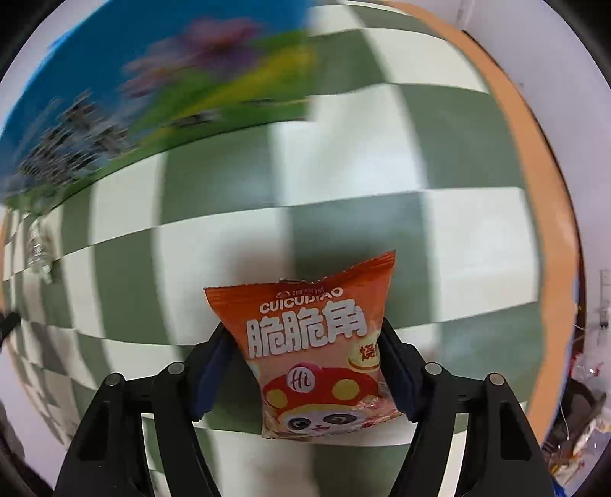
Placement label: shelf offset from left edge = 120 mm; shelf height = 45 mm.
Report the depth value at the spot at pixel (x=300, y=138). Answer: The camera is 12.1 centimetres from the spot at pixel (x=300, y=138).
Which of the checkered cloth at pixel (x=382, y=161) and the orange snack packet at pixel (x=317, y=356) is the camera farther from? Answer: The checkered cloth lies farther out.
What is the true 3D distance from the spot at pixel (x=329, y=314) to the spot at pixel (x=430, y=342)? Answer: About 6.5 centimetres apart.
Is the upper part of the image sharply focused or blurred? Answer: Somewhat blurred
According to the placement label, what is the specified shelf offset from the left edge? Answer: The specified shelf offset from the left edge is 120 mm.
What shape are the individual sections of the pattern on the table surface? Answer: The individual sections are roughly square.
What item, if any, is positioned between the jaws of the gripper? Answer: An orange snack packet
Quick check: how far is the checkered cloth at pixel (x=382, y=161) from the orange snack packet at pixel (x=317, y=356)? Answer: Close to 10.1 centimetres.
